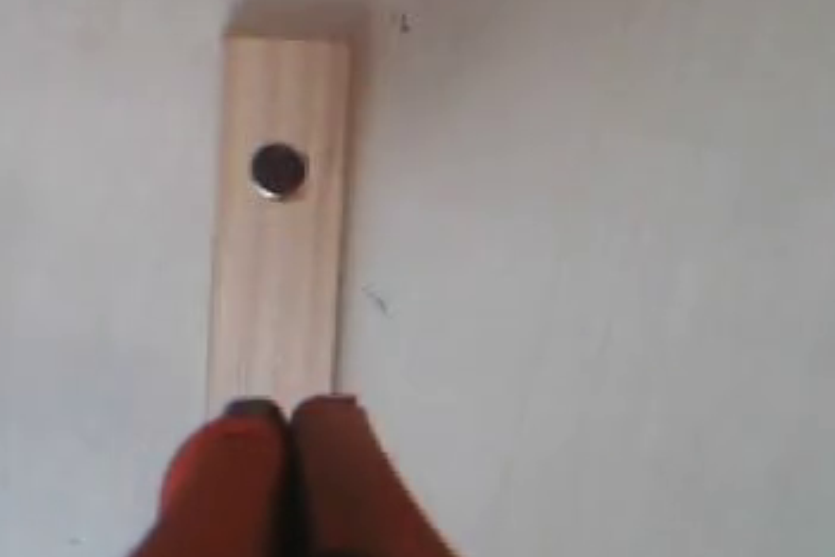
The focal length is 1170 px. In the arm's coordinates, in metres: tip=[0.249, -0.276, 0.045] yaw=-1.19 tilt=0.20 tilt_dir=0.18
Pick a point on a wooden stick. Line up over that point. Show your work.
Wooden stick: pixel (277, 253)
Spot straight below the gripper: (278, 338)
Error right in the image ≈ 0.000 m
Error up in the image ≈ 0.013 m
Image right, in the arm's axes = (cos(yaw), sin(yaw)) = (cos(-1.19), sin(-1.19)) = (0.372, -0.928)
Image up, in the arm's axes = (-sin(yaw), cos(yaw)) = (0.928, 0.372)
Move = error right × image right + error up × image up = 0.000 × (0.372, -0.928) + 0.013 × (0.928, 0.372) = (0.012, 0.005) m
Goal = tip + move = (0.249, -0.276) + (0.012, 0.005) = (0.261, -0.271) m
Distance to move = √(0.012² + 0.005²) = 0.013 m
Lined up before moving (within 0.02 m)? 0.013 < 0.02, so yes
